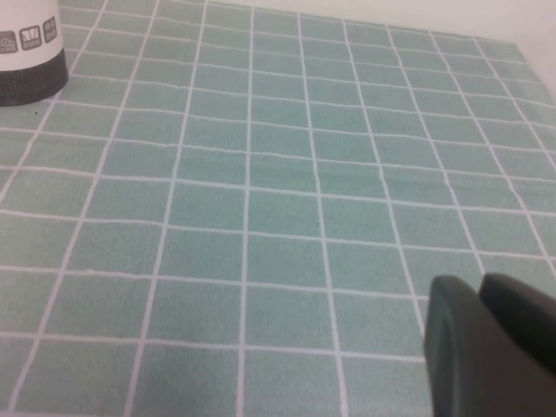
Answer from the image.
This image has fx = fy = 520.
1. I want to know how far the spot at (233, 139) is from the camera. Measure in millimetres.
427 millimetres
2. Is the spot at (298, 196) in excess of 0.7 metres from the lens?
No
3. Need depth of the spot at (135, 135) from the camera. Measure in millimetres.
406 millimetres
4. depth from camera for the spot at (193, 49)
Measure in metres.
0.536 metres
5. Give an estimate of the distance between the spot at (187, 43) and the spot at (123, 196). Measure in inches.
9.9 inches
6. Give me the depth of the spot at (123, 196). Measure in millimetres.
352 millimetres
